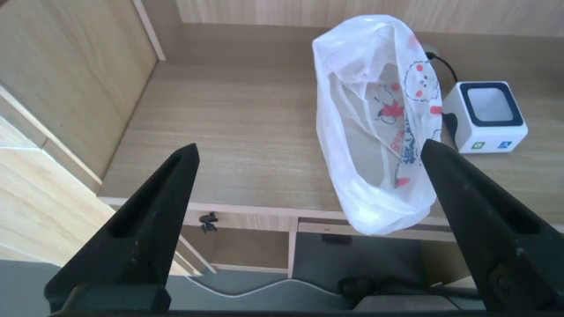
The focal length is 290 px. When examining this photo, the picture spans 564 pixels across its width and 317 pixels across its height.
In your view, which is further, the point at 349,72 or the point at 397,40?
the point at 349,72

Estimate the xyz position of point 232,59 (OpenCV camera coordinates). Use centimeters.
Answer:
(-10.4, -22.7, 63.3)

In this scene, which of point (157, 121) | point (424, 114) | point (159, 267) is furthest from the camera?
point (157, 121)

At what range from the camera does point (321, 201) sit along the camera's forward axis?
451 millimetres

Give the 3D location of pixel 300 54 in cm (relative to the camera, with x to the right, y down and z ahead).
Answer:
(4.5, -24.3, 64.4)

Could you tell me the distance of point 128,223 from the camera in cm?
8.7

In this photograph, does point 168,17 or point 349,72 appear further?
point 168,17

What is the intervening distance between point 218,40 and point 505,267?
2.280 feet

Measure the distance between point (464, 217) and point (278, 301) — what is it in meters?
1.03

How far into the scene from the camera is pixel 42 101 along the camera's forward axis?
360mm

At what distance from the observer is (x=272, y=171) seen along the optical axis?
18.89 inches

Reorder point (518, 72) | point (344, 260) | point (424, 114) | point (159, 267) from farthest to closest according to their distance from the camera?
point (344, 260)
point (518, 72)
point (424, 114)
point (159, 267)

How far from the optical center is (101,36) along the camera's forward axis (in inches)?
17.86

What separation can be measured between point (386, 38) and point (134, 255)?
545 millimetres

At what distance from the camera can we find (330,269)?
1075mm

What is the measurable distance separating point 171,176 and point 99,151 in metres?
0.44

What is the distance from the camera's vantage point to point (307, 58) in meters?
0.64

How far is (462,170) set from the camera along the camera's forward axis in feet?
0.35

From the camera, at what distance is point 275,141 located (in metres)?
0.51

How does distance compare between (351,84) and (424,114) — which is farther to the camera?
(351,84)

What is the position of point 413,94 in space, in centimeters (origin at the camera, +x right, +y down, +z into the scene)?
(22.4, -11.8, 49.2)

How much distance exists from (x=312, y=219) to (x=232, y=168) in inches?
6.80

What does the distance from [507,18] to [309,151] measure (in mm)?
570
